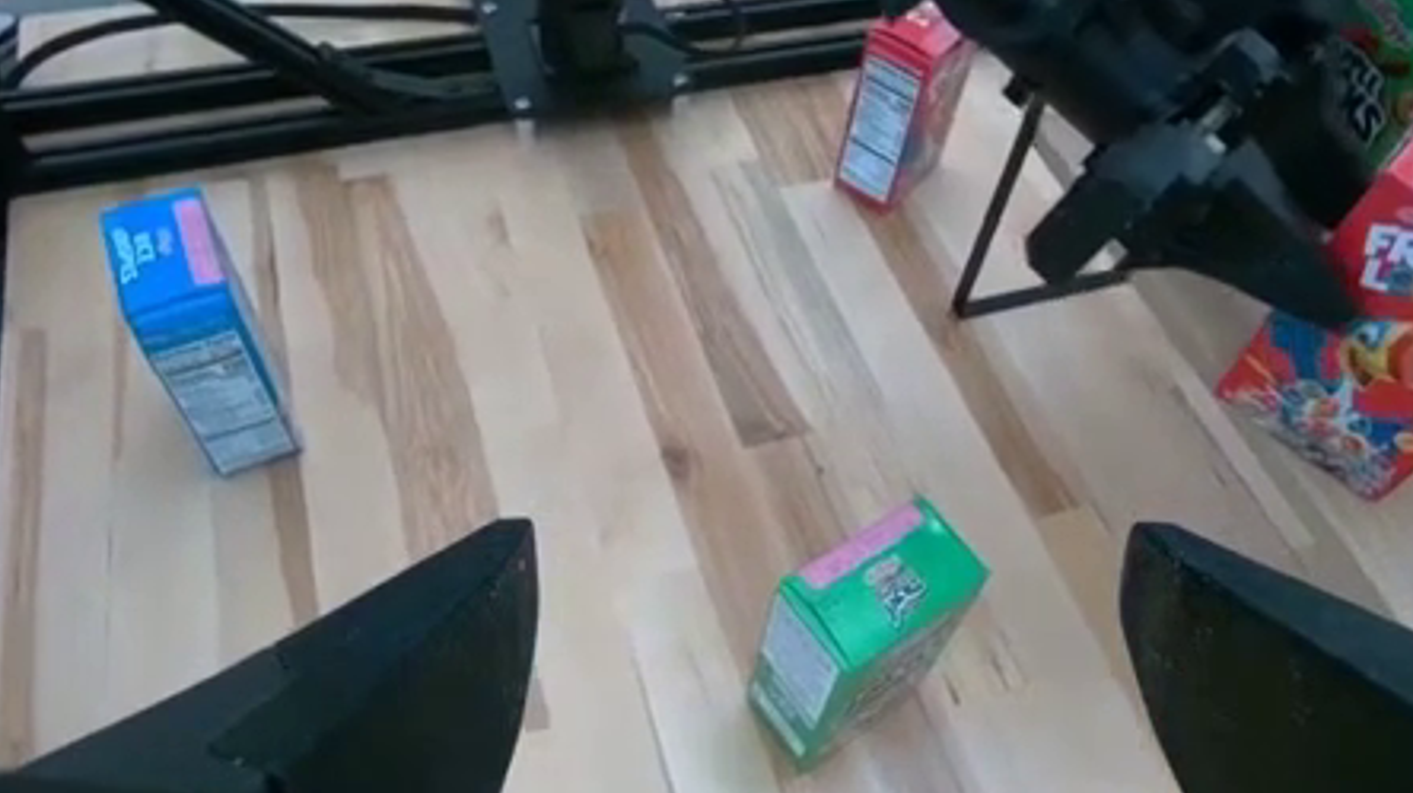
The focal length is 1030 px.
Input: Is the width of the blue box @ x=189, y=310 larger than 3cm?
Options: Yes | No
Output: Yes
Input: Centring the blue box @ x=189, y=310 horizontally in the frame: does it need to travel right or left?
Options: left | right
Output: right
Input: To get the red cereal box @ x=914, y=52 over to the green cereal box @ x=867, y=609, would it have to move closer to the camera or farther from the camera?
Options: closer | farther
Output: closer
